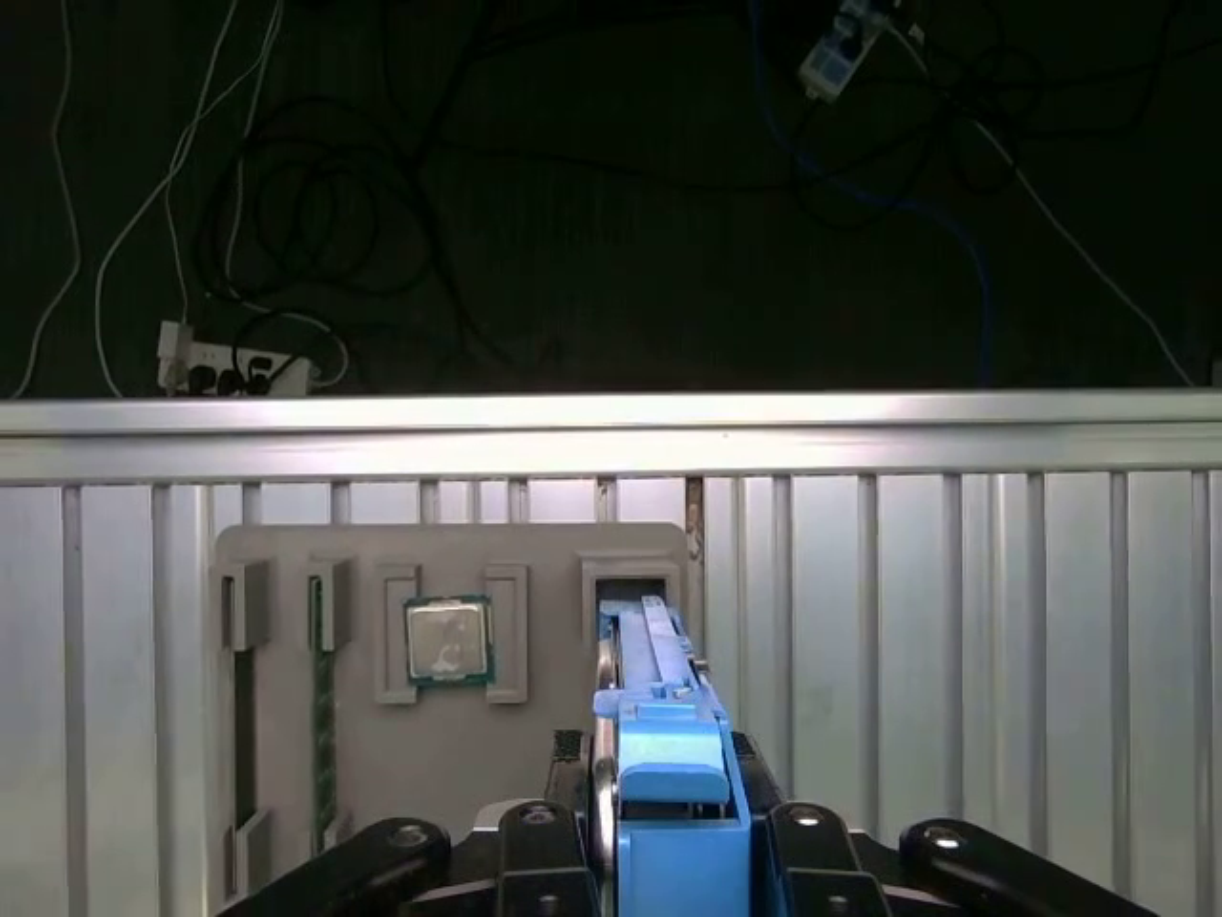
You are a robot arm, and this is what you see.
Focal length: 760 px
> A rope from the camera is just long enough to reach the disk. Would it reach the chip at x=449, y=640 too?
no
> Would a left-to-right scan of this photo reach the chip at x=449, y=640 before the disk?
yes
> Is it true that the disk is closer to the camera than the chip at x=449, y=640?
yes
